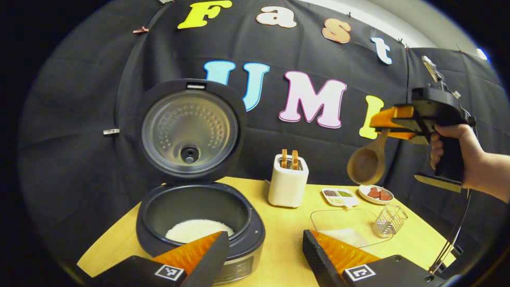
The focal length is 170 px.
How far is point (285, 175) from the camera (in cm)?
54.3
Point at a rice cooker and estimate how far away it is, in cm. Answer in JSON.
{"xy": [199, 213], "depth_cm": 37.7}
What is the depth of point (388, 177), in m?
0.789
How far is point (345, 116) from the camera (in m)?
0.807
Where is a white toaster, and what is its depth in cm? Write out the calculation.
Position in the image: (288, 180)
Opposite edges: (271, 178), (305, 184)
Apparent size = √((305 - 271)² + (184 - 178)²) = 35 px
Real size ≈ 12.1 cm
Depth = focal length · real size / apparent size = 170 · 12.1 / 35 = 58.8 cm
